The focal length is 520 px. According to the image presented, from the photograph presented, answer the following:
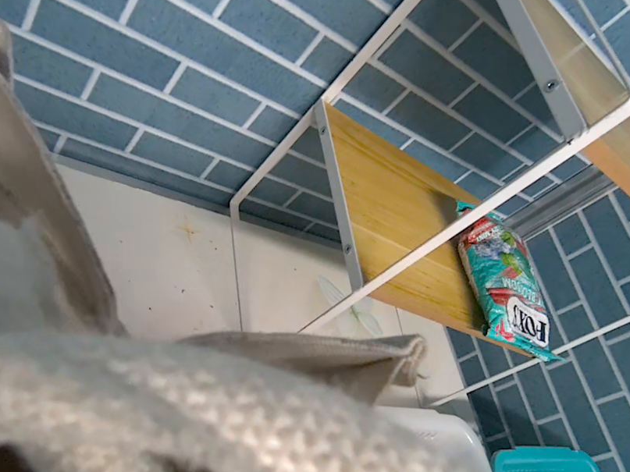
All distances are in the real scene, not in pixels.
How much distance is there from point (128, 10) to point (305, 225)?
0.380 meters

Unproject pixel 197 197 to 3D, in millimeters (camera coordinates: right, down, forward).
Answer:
(-145, -39, 624)

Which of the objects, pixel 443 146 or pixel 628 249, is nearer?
pixel 443 146

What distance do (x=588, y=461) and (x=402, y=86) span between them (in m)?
0.513

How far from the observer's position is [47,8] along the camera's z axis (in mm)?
401

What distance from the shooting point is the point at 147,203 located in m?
0.542

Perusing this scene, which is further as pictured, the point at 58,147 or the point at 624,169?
the point at 58,147

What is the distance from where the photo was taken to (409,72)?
567 millimetres

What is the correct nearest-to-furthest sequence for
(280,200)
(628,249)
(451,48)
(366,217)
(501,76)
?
(366,217)
(451,48)
(501,76)
(280,200)
(628,249)

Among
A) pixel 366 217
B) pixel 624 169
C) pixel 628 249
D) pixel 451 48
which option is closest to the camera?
pixel 624 169

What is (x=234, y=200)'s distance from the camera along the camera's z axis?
63.6cm

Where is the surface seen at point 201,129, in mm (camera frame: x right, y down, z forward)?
(-122, -98, 547)

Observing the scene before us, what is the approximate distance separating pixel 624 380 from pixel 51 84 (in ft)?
2.501

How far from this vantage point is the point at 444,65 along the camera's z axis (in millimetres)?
577

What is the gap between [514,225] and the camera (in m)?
0.887

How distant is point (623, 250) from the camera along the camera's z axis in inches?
31.09

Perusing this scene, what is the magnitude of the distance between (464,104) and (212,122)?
28.0cm

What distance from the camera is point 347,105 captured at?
58.0 centimetres

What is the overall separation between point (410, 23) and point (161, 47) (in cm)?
22.5

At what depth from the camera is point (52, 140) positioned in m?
0.496

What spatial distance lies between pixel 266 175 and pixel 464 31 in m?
0.240

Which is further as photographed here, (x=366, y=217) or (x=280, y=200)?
(x=280, y=200)

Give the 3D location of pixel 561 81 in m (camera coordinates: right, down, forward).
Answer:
(0.142, -0.082, 0.356)
